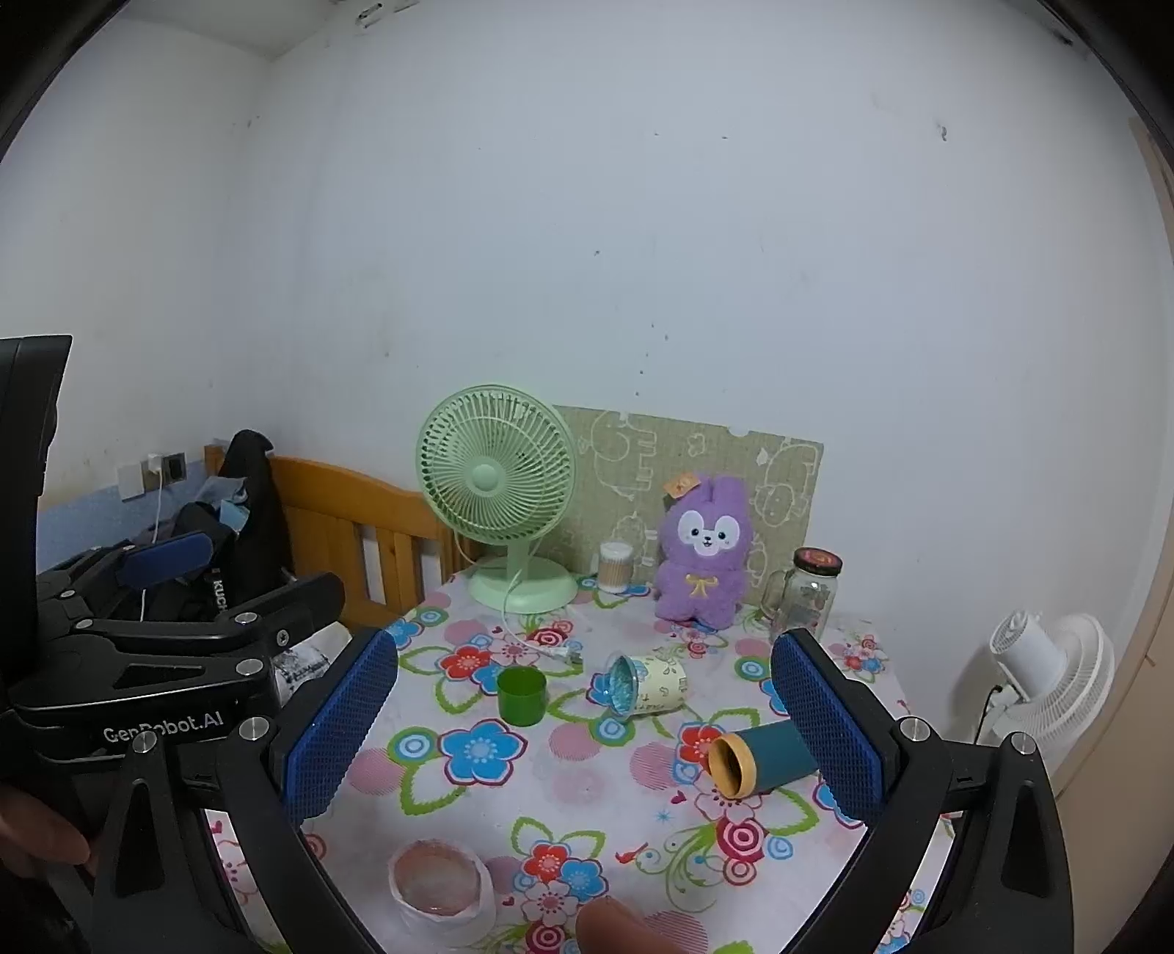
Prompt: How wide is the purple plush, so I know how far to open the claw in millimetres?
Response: roughly 129 millimeters

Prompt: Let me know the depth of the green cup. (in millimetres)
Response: roughly 450 millimeters

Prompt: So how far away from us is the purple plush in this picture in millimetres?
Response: roughly 635 millimeters

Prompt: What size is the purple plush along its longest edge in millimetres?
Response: roughly 213 millimeters

